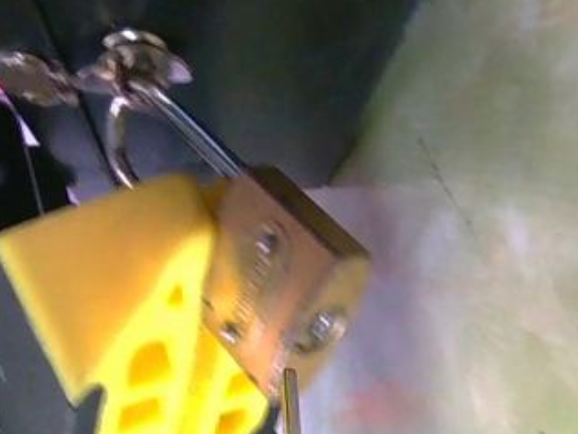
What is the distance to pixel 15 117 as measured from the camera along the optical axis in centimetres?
19.8

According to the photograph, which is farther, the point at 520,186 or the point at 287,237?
the point at 520,186

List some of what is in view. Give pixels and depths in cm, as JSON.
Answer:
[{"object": "padlock", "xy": [281, 276], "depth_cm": 10.9}]

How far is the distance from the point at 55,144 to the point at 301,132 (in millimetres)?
62

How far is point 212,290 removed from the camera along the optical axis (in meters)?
0.121

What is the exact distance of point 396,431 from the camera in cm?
20.3

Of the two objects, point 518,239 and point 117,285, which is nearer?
point 117,285

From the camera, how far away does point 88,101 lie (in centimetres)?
15.0

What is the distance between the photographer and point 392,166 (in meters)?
0.196

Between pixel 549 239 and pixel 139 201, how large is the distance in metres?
0.071

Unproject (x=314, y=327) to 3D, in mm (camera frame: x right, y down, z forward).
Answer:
(4, 17, 109)

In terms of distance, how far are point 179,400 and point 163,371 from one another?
0.011 meters

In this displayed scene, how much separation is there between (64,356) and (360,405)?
0.476 ft

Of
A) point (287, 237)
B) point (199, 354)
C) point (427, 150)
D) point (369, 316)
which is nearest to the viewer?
point (287, 237)

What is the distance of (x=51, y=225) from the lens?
11.7 cm

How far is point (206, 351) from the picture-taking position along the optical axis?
12.9 centimetres

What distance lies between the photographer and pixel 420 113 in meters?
0.176

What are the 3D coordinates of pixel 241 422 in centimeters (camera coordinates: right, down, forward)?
(-1.0, 4.4, 14.8)
